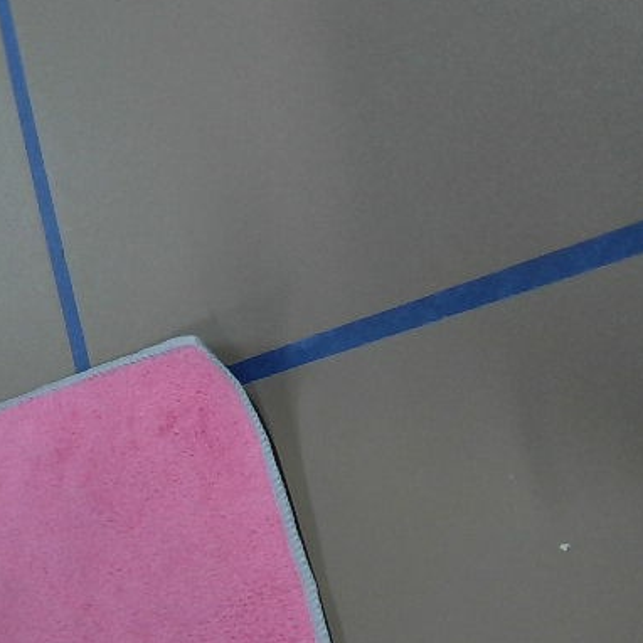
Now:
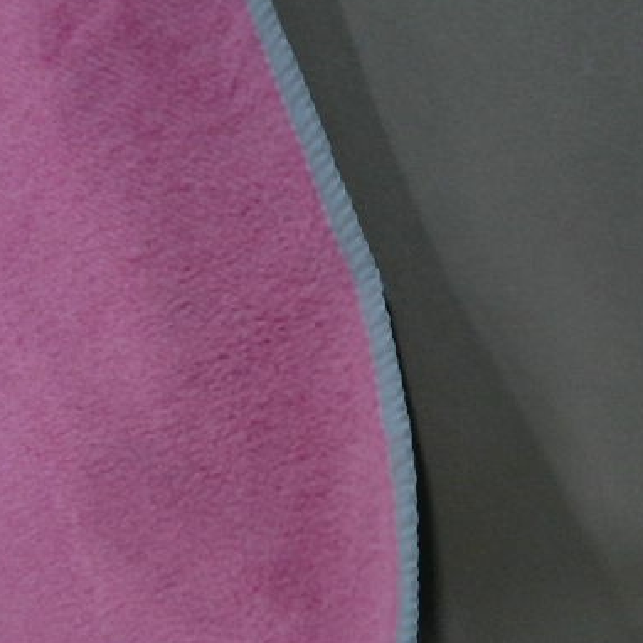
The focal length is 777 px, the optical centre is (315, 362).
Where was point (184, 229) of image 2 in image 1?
[219, 536]
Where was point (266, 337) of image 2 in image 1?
[253, 601]
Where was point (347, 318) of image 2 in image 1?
[292, 600]
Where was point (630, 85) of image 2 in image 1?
[421, 524]
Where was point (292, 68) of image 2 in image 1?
[278, 479]
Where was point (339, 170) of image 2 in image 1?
[298, 530]
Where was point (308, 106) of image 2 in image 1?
[285, 499]
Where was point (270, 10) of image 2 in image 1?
[270, 451]
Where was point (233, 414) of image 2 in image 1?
[233, 636]
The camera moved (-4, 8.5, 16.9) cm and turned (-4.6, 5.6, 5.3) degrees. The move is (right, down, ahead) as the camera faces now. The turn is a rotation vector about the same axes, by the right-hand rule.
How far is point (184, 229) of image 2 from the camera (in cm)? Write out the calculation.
Same point in image 1: (219, 536)
Lens distortion: small
Without the rotation = (219, 536) rotated by (4.6, -5.6, -5.3) degrees = (157, 485)
Parallax in y = 485 − 229 = 256 px
Pixels from centre = 485 − 362 = 123 px
Depth = (focal length × move down − pixels from centre × move ahead) / parallax = (777 × 8.5 − 123 × 16.9) / 256 = (6604.5 − 2078.7) / 256 = 4525.8 / 256 = 17.7 cm
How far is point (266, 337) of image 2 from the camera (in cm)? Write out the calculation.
Same point in image 1: (253, 601)
Lens distortion: small
Without the rotation = (253, 601) rotated by (4.6, -5.6, -5.3) degrees = (197, 545)
Parallax in y = 545 − 337 = 208 px
Pixels from centre = 545 − 362 = 183 px
Depth = (focal length × move down − pixels from centre × move ahead) / parallax = (777 × 8.5 − 183 × 16.9) / 208 = (6604.5 − 3092.7) / 208 = 3511.8 / 208 = 16.9 cm
